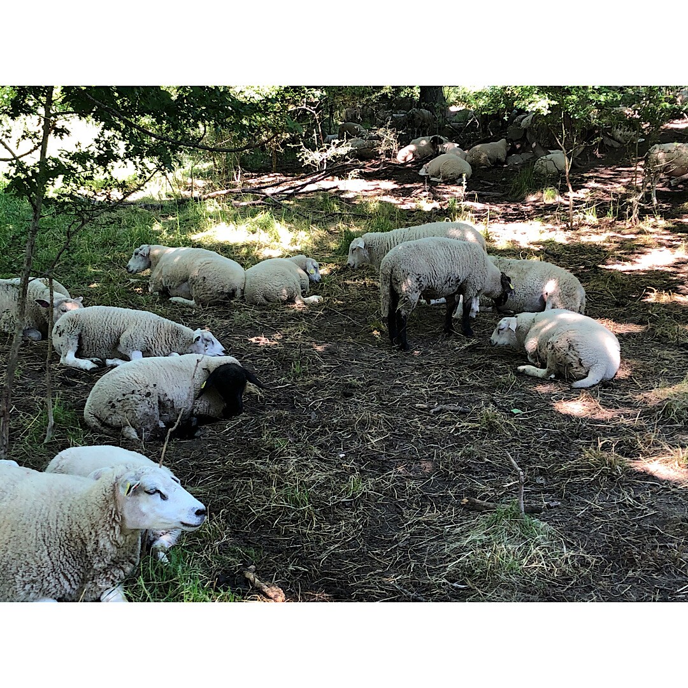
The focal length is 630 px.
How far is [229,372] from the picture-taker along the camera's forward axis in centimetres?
511

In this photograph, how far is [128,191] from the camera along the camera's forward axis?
4.52m

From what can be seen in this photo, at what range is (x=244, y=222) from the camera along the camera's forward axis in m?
10.2

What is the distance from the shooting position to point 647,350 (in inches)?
243

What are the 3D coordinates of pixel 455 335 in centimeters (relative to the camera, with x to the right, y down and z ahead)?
(121, -9, 693)

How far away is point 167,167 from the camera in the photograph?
12.6 feet

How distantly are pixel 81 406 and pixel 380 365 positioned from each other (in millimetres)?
2689

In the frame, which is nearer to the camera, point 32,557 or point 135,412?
point 32,557

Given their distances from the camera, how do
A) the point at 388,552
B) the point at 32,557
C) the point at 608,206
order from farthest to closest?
the point at 608,206 → the point at 388,552 → the point at 32,557

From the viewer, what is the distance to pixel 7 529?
292cm

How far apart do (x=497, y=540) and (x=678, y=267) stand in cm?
624

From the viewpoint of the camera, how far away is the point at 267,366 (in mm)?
6066

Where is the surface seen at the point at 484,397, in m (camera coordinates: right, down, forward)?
(1.19, 0.46, 5.38)

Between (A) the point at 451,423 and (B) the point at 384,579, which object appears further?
(A) the point at 451,423

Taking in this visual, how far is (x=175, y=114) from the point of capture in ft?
12.2

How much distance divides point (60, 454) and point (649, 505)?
3514mm

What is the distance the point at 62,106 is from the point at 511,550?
3664mm

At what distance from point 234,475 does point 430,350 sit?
9.49 feet

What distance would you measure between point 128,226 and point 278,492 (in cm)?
761

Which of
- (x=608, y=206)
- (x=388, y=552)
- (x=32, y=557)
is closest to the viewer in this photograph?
(x=32, y=557)

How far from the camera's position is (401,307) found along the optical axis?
6590 mm

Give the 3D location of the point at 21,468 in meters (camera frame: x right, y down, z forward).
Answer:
(-1.69, 0.65, 3.32)

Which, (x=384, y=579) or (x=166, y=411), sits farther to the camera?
(x=166, y=411)
